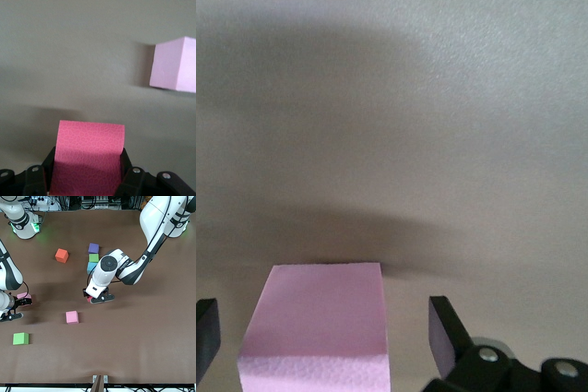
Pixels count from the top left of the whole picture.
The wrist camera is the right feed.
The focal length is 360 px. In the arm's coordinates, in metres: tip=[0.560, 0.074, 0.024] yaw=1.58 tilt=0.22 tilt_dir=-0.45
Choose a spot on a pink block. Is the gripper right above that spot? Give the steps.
Pink block: at (319, 327)
Where the gripper would land: (325, 302)
Gap right in the image ≈ 0.001 m
Gap up in the image ≈ 0.005 m (as if seen from straight overhead; perspective puts the point's pixel below the landing spot)
Image right, in the arm's axes = (cos(yaw), sin(yaw)) = (cos(1.58), sin(1.58)) = (-0.009, 1.000)
Image up, in the arm's axes = (-sin(yaw), cos(yaw)) = (-1.000, -0.009)
Move = gap right × image right + gap up × image up = 0.001 × (-0.009, 1.000) + 0.005 × (-1.000, -0.009) = (-0.005, 0.001) m
Target = tip + move = (0.560, 0.074) + (-0.005, 0.001) = (0.555, 0.075) m
Distance to move = √((-0.005)² + 0.001²) = 0.005 m
Lined up (within 0.02 m)? 0.005 < 0.02, so yes
